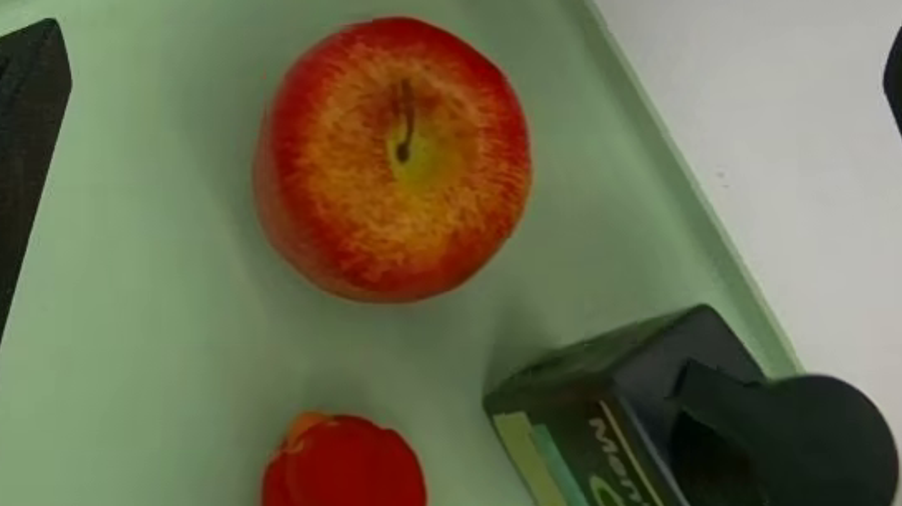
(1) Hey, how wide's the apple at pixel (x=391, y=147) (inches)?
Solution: That'd be about 2.8 inches.
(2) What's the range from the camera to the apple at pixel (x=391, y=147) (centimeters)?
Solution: 28.5 centimeters or so.
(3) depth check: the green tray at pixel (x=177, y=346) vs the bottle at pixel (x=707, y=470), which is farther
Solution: The green tray lies farther out.
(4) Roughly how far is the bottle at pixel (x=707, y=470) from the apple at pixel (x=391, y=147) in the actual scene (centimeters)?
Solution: It's about 11.2 centimeters.
